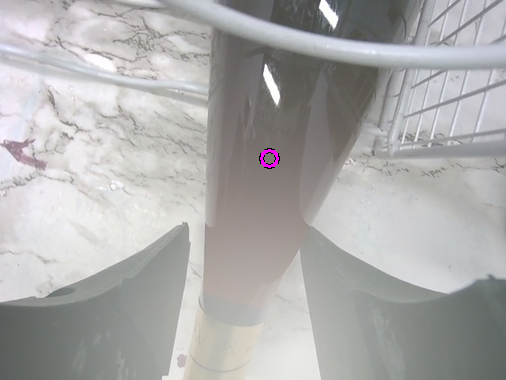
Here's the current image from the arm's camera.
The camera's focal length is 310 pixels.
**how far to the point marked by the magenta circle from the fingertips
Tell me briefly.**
Approximately 2.3 in.

